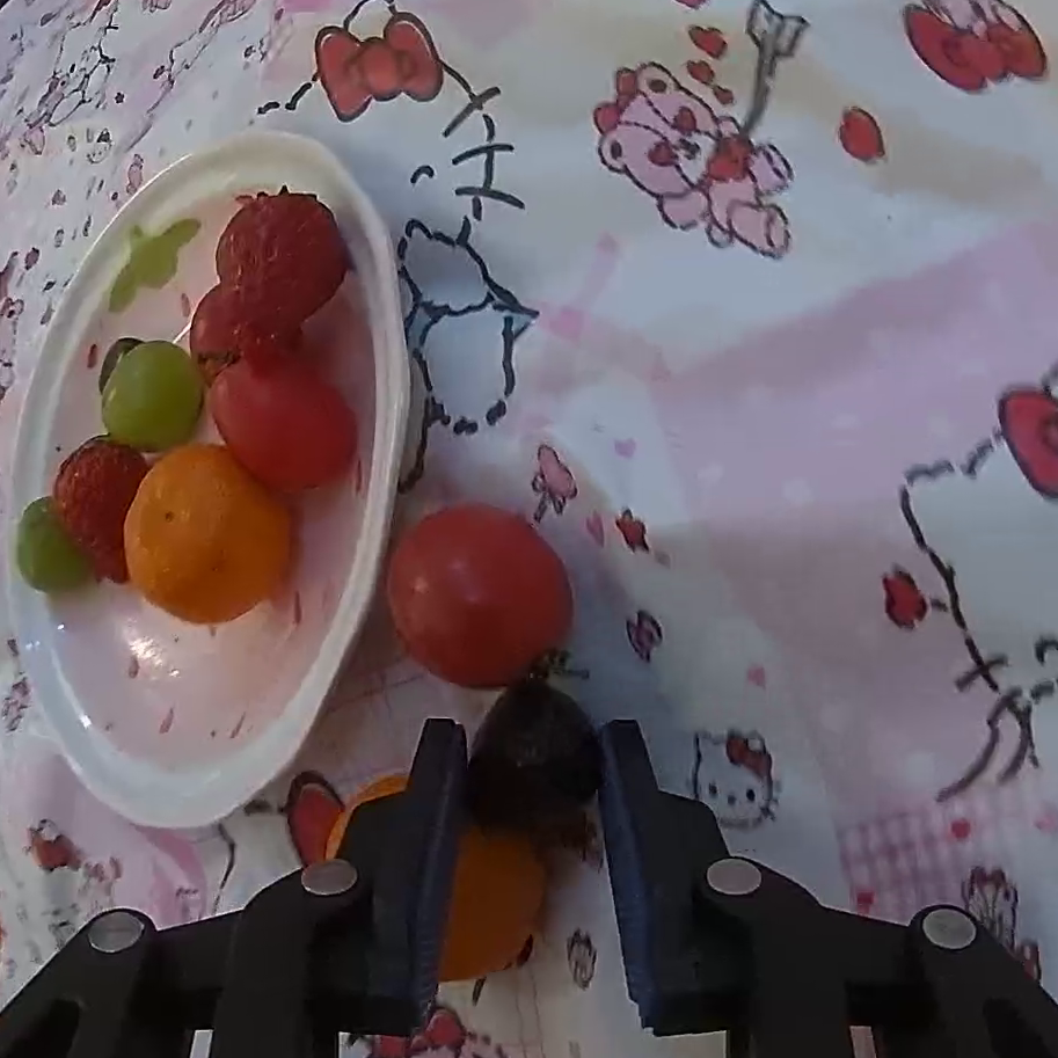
Input: If a push sent the small orange at pixel <203, 532> sliding toward the red tomato at pixel <480, 595>, which direction would it head from the camera's viewpoint, right or left?
Output: Right
Input: With only leftward moves allowed in the camera's view, which of the red tomato at pixel <480, 595> or the small orange at pixel <203, 532> should be moved to close the gap between them?
Output: The red tomato
Input: If this photo were flipped vertically, which side would the plate at pixel <177, 721> be on, right or left?
Output: Left
